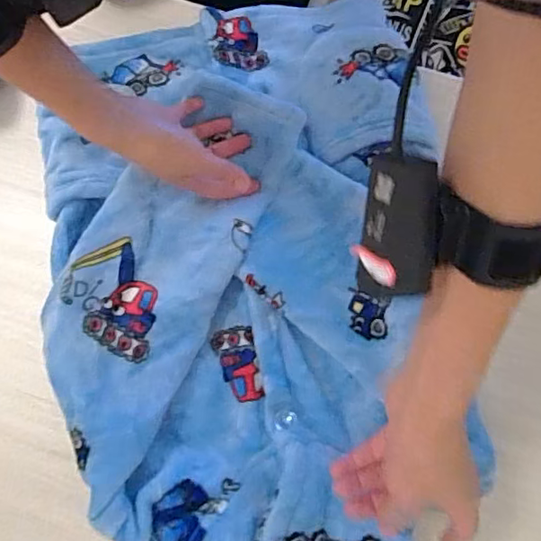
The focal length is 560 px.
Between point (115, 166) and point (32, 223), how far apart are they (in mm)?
105

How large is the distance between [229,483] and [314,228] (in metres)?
0.217

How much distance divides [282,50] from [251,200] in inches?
6.70

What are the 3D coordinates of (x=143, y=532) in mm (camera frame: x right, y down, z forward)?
(-95, 194, 443)

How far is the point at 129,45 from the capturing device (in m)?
0.544

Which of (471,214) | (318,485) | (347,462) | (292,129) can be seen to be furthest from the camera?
(292,129)

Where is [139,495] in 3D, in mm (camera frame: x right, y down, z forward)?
(-100, 170, 450)

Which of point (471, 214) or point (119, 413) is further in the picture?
point (119, 413)

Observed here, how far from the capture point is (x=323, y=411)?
0.468 m

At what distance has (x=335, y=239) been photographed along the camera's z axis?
496 millimetres

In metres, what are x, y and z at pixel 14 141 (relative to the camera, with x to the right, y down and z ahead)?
(-0.254, -0.129, 0.544)

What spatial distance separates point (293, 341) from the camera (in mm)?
481

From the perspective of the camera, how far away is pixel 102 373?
446mm

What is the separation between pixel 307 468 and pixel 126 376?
15.6 centimetres

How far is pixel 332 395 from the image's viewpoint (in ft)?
1.555

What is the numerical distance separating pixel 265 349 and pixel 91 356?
139mm

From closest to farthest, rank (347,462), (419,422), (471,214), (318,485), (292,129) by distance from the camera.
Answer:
(471,214) < (419,422) < (347,462) < (318,485) < (292,129)

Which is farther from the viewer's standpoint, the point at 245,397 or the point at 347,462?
the point at 245,397

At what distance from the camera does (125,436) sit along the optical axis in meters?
0.436

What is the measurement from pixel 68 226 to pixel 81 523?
24.8 centimetres

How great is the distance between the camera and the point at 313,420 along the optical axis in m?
0.465

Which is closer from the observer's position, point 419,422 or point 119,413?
point 419,422

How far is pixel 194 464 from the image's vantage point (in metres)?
0.460
